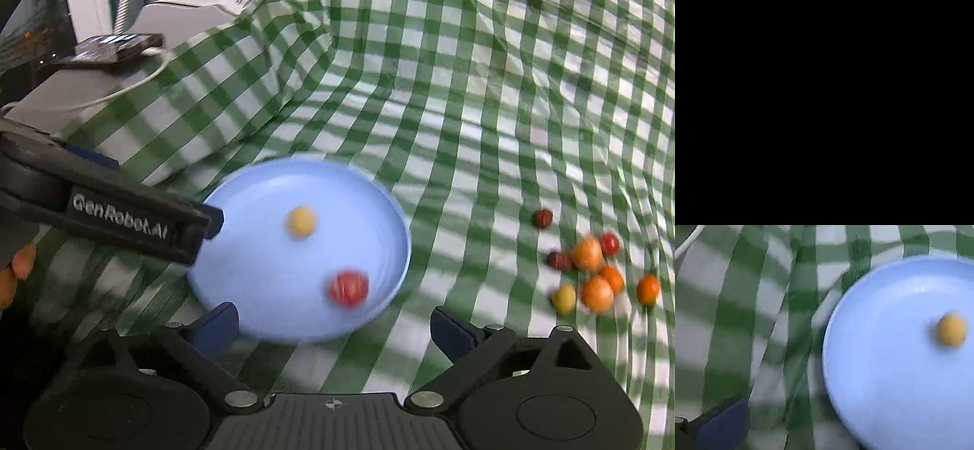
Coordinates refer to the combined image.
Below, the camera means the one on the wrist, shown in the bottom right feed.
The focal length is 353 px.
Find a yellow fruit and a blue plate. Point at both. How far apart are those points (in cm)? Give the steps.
Yellow fruit: pixel (951, 329), depth ~ 27.9 cm
Blue plate: pixel (886, 368), depth ~ 27.9 cm
Difference in the image plane ~ 6.1 cm
Depth difference = 27.9 - 27.9 = 0.0 cm
Straight-line distance = sqrt(difference in the image plane**2 + depth difference**2) = sqrt(6.1**2 + 0.0**2) = 6.1 cm
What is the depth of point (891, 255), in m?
0.357
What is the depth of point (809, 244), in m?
0.366
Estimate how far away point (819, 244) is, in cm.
36.6
